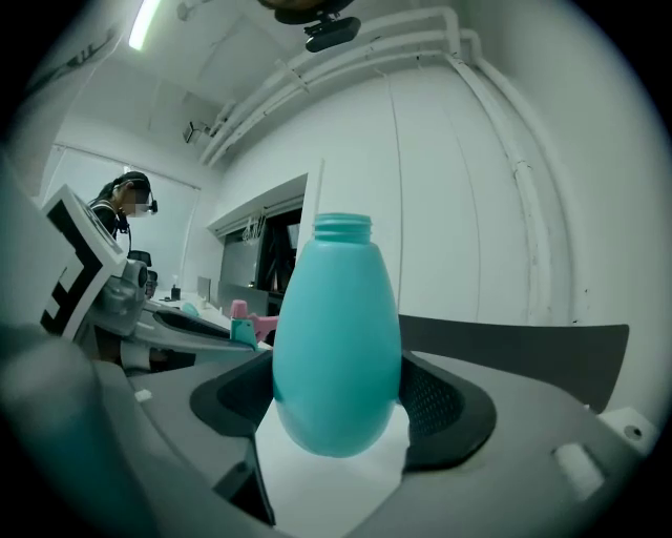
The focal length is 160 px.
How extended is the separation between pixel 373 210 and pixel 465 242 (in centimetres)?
44.9

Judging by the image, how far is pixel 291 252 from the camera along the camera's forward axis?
6.874 feet

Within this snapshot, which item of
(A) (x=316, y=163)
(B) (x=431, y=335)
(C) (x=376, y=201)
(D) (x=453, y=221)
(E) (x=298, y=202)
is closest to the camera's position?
(B) (x=431, y=335)

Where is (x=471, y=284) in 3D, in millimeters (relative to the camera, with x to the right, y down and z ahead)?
(524, 59, 501)

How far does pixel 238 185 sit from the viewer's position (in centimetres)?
205.8

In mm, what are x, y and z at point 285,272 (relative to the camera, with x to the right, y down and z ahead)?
(-684, 50, 2064)

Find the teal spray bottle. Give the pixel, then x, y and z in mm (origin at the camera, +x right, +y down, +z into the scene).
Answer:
[336, 348], at (0, 30, 57)

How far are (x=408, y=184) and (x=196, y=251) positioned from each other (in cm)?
384.1

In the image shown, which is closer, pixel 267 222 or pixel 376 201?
pixel 376 201

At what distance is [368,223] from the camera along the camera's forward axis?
0.067 m

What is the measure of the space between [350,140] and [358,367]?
4.291 ft

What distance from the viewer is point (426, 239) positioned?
2.014 feet

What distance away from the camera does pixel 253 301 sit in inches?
32.85

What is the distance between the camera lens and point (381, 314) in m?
0.064

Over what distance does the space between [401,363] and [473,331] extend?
34.5cm

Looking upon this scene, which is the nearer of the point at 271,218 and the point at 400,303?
the point at 400,303

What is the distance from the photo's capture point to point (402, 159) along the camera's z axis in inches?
28.21

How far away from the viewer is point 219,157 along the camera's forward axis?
108.65 inches
